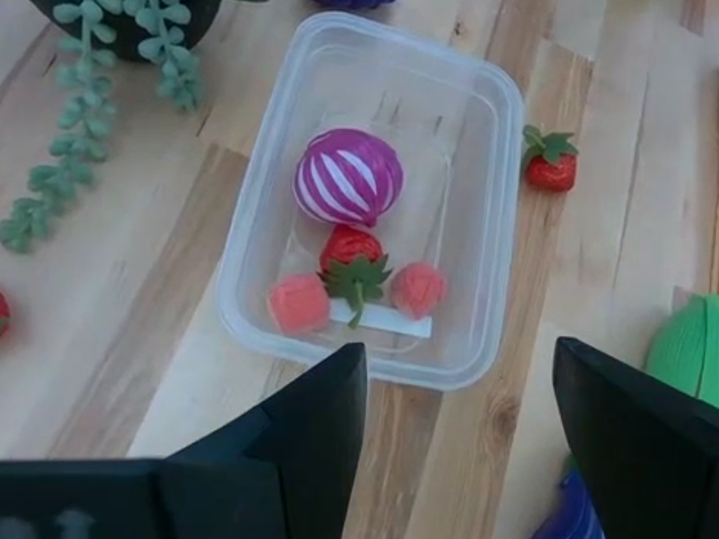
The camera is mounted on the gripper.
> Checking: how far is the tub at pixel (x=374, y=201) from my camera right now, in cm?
23.5cm
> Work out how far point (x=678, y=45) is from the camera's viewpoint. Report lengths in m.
0.370m
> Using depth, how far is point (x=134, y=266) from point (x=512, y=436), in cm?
20.9cm
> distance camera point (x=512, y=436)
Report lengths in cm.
25.6cm
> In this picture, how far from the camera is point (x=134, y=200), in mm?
261mm
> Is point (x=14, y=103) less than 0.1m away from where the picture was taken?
Nope
